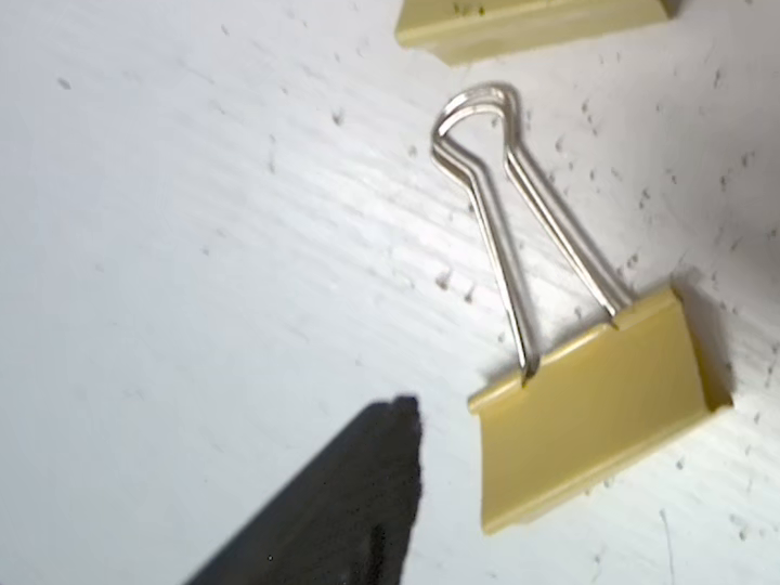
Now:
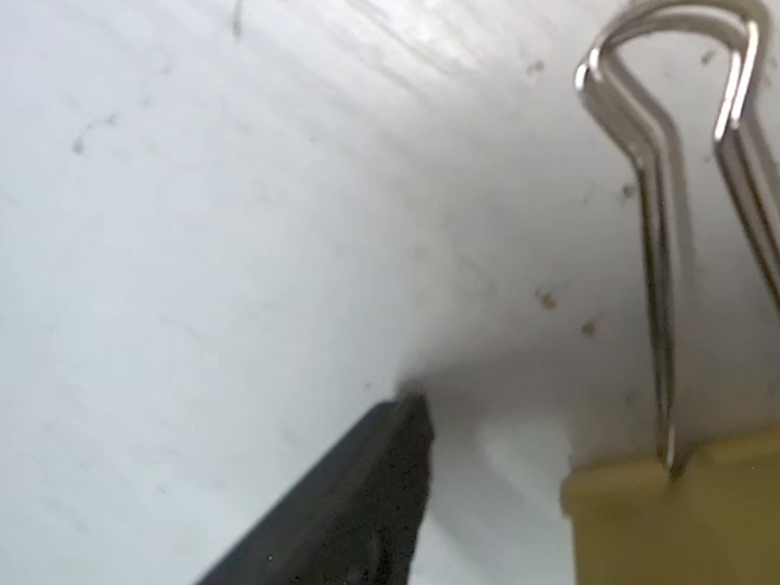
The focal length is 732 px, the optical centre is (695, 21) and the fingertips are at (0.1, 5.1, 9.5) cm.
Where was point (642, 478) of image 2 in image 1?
[511, 383]
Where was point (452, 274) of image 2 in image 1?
[390, 280]
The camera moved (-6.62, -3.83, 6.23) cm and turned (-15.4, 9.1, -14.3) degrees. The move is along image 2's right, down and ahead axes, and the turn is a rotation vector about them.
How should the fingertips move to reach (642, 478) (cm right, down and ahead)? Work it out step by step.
Same point in image 1: (511, 383)
Lens distortion: small
Corrected for the turn = (511, 383) rotated by (15.4, -9.1, 14.3) degrees = (343, 110)
Parallax in y = 110 - 478 = -368 px
Pixels from centre = 110 - 21 = 89 px
Depth = (focal length · move down - pixels from centre · move ahead) / parallax = (732 · (-3.83) - 89 · 6.23) / (-368) = (-2803.56 - 554.47) / (-368) = -3358.03 / (-368) = 9.1 cm
Right of the camera ≈ -0.7 cm
Down from the camera ≈ 5.3 cm
Offset = (right, down, depth) - fingertips = (-0.7, 5.3, 9.1) - (0.1, 5.1, 9.5) = (-0.8, 0.2, -0.4) cm
Between the fingers? yes
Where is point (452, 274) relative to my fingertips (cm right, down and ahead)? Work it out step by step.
Same point in image 1: (390, 280)
Lens distortion: small
Corrected for the turn = (390, 280) rotated by (15.4, -9.1, 14.3) degrees = (227, -12)
Parallax in y = -12 - 274 = -286 px
Pixels from centre = -12 - 21 = -33 px
Depth = (focal length · move down - pixels from centre · move ahead) / parallax = (732 · (-3.83) - (-33) · 6.23) / (-286) = (-2803.56 - (-205.59)) / (-286) = -2597.97 / (-286) = 9.1 cm
Right of the camera ≈ -3.0 cm
Down from the camera ≈ 2.9 cm
Offset = (right, down, depth) - fingertips = (-3.0, 2.9, 9.1) - (0.1, 5.1, 9.5) = (-3.1, -2.2, -0.4) cm
Between the fingers? no
